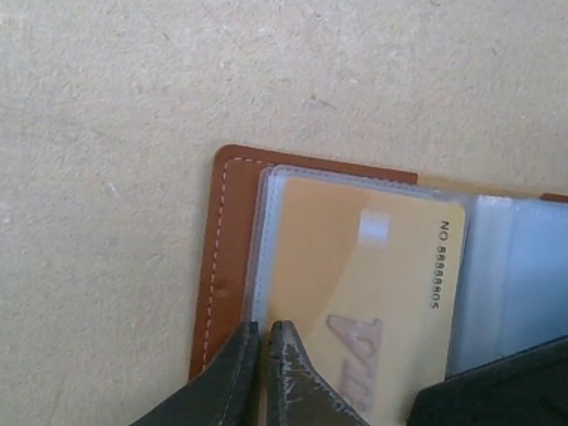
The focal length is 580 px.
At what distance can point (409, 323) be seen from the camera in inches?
6.37

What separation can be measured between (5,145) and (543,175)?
0.16 m

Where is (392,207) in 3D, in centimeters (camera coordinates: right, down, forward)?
(3.0, -0.1, 16.1)

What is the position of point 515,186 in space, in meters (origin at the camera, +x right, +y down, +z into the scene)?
(0.074, -0.008, 0.183)

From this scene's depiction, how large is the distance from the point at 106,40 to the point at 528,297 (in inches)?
5.51

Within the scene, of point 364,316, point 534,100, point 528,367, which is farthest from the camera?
point 534,100

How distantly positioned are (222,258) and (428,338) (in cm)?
6.3

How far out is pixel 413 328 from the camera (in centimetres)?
16.2

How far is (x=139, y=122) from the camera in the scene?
0.504ft

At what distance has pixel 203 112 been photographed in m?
0.16

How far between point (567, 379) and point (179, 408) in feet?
0.31

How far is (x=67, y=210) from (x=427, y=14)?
0.12 m

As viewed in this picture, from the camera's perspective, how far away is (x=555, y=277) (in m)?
0.17

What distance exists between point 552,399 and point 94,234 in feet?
0.39

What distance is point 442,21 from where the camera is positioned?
0.18 m

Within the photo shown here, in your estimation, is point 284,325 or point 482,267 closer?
point 284,325

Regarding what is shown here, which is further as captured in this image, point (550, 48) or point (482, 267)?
point (550, 48)

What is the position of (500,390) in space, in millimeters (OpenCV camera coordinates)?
(54, 44, 140)

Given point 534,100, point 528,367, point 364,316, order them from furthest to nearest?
point 534,100 → point 364,316 → point 528,367

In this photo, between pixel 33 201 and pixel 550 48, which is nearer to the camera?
pixel 33 201

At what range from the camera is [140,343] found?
0.15m

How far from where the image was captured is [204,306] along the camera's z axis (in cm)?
15.4

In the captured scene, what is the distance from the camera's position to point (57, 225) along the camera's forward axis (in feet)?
0.48
